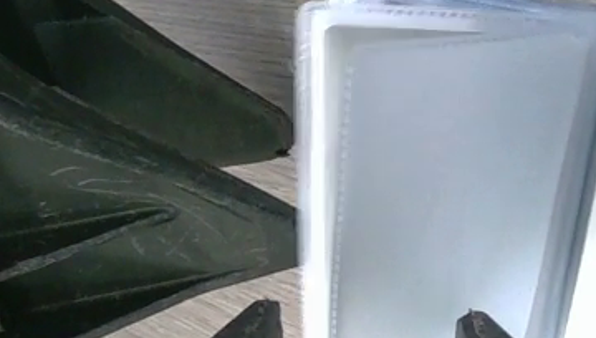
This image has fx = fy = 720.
Camera distance of the surface at 484,217?
1. 0.304 m
2. 0.143 m
2.
Pick the nearer of the surface at 4,287 and the surface at 497,27.
1. the surface at 4,287
2. the surface at 497,27
2.
Find the depth of the surface at 451,143.
1. 0.030 m
2. 0.133 m
3. 0.049 m
4. 0.081 m
2.
Report the depth value at the surface at 363,68.
1. 0.120 m
2. 0.257 m
1.
farther from camera: the surface at 239,166 than the surface at 255,206?
1. Yes
2. No
1.
